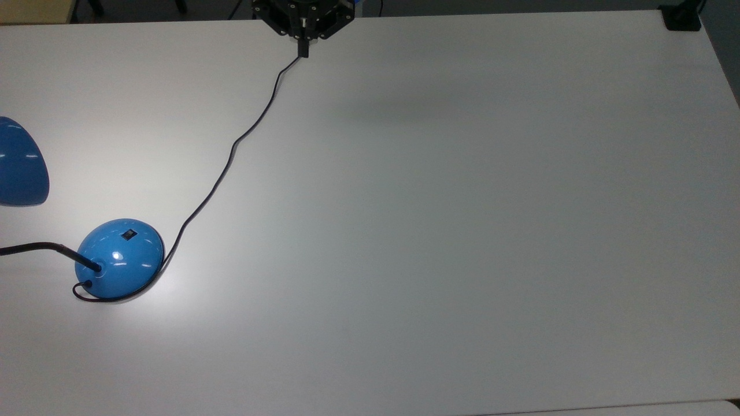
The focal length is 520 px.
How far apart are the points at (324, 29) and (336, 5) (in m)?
0.04
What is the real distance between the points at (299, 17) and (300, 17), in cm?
0.4
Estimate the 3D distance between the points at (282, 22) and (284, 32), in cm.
1.3
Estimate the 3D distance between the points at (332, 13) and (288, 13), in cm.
6.3
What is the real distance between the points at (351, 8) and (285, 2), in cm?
8.1
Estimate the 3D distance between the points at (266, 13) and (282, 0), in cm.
3.0
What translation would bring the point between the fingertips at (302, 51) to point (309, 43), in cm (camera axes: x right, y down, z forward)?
1.3, -0.3, -2.6
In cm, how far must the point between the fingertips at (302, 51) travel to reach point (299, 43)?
3.3
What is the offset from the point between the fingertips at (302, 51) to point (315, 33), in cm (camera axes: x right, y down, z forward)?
2.2, -1.0, -4.3
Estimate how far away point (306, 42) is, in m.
0.68
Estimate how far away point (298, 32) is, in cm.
65.6
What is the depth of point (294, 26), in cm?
64.0
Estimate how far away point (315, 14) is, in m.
0.62
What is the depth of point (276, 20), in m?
0.64
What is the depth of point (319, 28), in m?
0.66
